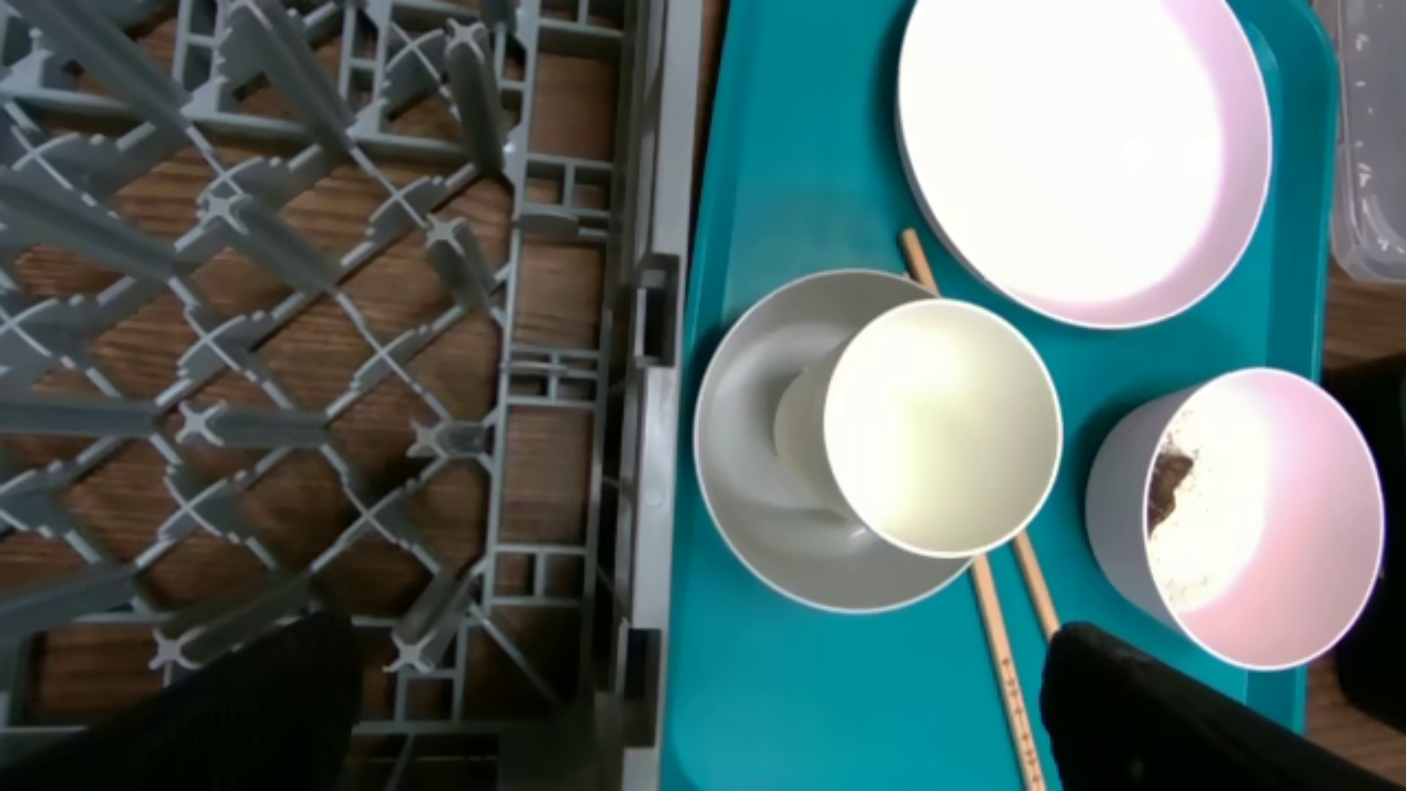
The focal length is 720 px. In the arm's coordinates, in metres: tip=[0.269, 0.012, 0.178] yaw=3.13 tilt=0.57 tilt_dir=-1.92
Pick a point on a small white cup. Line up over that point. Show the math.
Small white cup: pixel (919, 429)
Going straight down, the gripper lands at: (631, 558)
Offset right in the picture ≈ 0.090 m
Offset up in the picture ≈ 0.034 m
Picture right, in the arm's axes = (cos(yaw), sin(yaw)) = (cos(3.13), sin(3.13)) = (-1.000, 0.012)
Picture up, in the arm's axes = (-sin(yaw), cos(yaw)) = (-0.012, -1.000)
Move = offset right × picture right + offset up × picture up = 0.090 × (-1.000, 0.012) + 0.034 × (-0.012, -1.000) = (-0.090, -0.033) m
Goal = tip + move = (0.269, 0.012) + (-0.090, -0.033) = (0.179, -0.021) m
Length of the move = √((-0.090)² + (-0.033)²) = 0.096 m
Lined up before the move (within 0.02 m)? 0.096 ≥ 0.02, so no
